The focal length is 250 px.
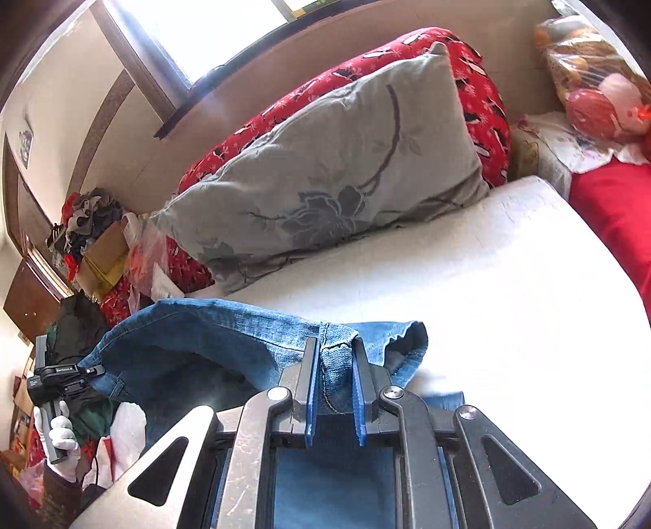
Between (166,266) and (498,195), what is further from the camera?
(166,266)

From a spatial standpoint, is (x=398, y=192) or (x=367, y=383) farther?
(x=398, y=192)

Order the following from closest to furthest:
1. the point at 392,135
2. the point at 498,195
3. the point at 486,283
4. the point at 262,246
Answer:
the point at 486,283
the point at 392,135
the point at 498,195
the point at 262,246

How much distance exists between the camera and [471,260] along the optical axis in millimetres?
293

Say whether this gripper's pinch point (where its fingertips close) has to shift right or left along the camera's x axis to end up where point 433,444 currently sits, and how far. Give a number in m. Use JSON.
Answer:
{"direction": "right", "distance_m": 0.026}

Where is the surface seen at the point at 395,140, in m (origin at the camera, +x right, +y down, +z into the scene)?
(0.087, -0.190, 0.297)

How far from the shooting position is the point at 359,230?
43.9cm

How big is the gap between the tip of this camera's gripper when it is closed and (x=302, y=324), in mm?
23

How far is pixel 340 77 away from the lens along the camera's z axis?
1.067 feet

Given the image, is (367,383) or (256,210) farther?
(256,210)

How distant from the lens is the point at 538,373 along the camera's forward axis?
0.17 metres

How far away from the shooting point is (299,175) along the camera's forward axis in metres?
0.36

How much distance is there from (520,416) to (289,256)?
0.48 meters

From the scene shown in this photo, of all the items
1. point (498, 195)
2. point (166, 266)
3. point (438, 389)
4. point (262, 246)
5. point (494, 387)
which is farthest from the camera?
point (166, 266)

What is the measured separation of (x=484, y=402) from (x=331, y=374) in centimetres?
17.4

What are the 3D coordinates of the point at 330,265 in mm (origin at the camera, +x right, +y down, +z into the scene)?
(-2, -25, 440)

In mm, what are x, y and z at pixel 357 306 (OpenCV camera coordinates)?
(35, 36, 342)

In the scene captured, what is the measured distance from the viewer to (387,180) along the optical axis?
0.34 meters

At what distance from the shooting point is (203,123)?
594 mm

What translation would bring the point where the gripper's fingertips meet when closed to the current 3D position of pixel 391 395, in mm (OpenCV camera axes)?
(19, 2, -53)

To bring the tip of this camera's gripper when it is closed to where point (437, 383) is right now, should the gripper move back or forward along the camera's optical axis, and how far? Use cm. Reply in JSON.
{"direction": "forward", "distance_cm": 9.1}

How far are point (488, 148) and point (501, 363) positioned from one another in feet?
1.27

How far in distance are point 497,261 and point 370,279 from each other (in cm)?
18.4

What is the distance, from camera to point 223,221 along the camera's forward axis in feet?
1.40

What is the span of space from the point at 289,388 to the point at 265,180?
0.36m

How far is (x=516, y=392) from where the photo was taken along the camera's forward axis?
0.17 meters

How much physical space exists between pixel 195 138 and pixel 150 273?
1.584ft
